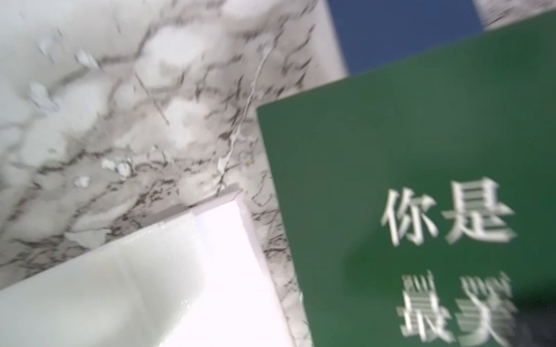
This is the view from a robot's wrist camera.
Which has the larger distance to the camera, pixel x=464, y=296 or pixel x=457, y=21?
Answer: Pixel x=457, y=21
Guess how far pixel x=298, y=55 is from the lens. Give it in cm.
Answer: 15.1 cm
Is it more than 8 cm from the camera to pixel x=364, y=26? True or false?
Answer: True
